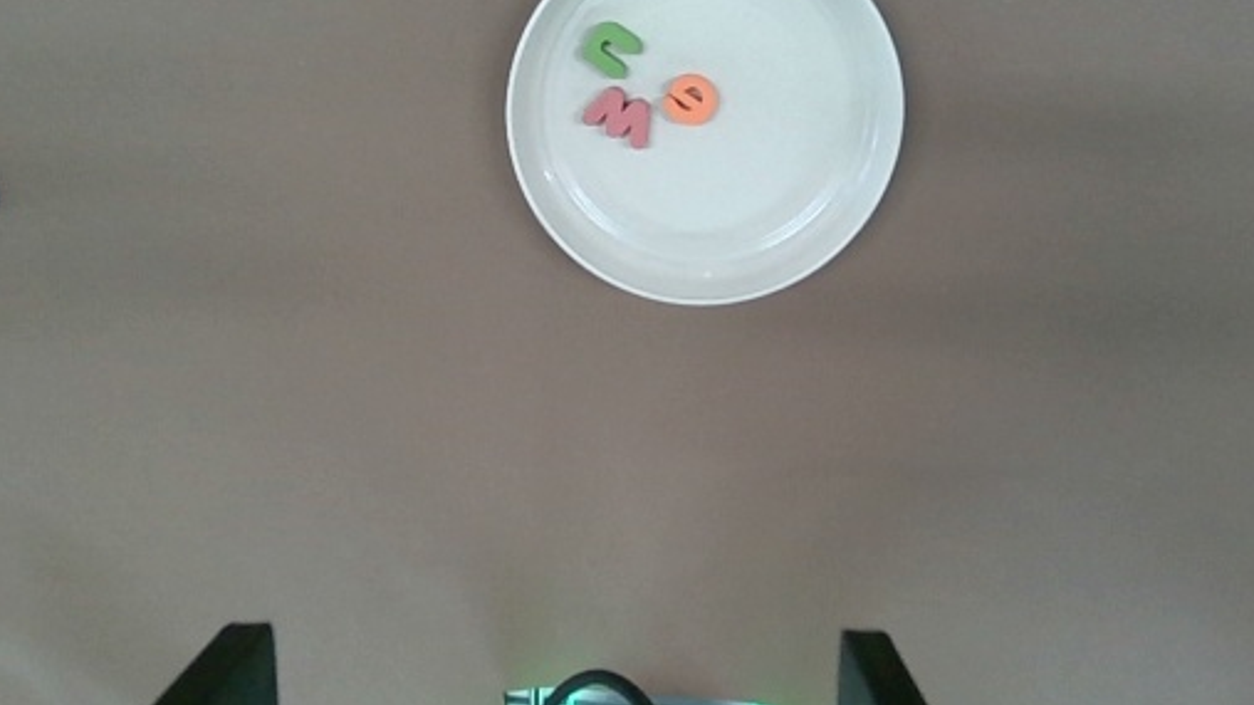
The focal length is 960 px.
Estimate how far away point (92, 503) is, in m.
0.634
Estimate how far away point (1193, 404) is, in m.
0.552
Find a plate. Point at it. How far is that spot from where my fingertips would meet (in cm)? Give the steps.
Where the fingertips would meet: at (566, 651), depth ~ 16.4 cm
Plate: at (735, 201), depth ~ 51.6 cm
Ahead = object depth - fingertip depth = 51.6 - 16.4 = 35.2 cm
Right of the fingertips ~ 6.8 cm
Down from the fingertips ~ -11.4 cm
Total distance = sqrt(ahead**2 + right**2 + down**2) = sqrt(35.2**2 + 6.8**2 + (-11.4)**2) = 37.6 cm
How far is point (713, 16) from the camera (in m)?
0.475
